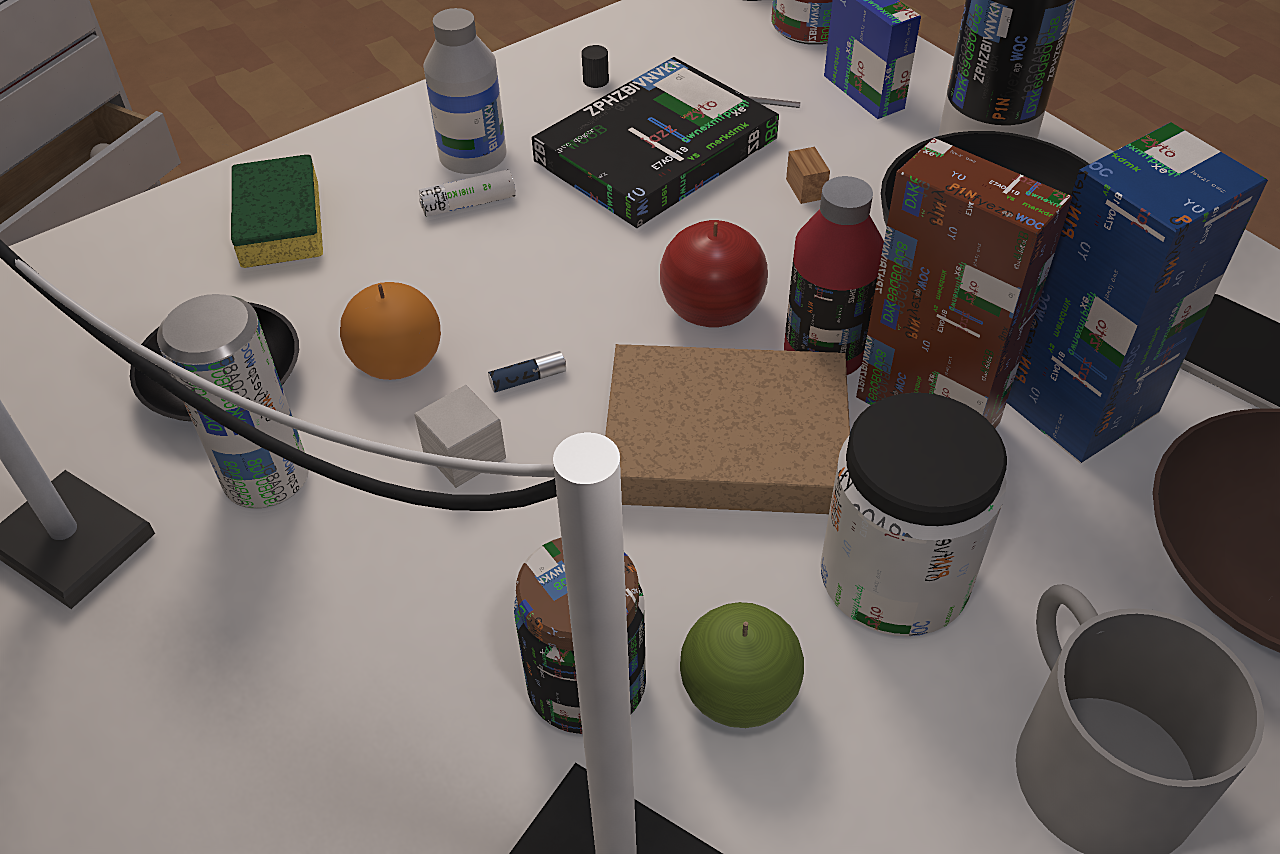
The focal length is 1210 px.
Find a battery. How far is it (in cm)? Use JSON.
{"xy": [527, 371], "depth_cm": 78.7}
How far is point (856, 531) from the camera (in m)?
0.617
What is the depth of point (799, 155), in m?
0.912
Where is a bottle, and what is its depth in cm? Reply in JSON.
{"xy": [464, 95], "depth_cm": 89.2}
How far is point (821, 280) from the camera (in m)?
0.735
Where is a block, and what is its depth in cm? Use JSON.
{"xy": [461, 431], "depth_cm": 72.1}
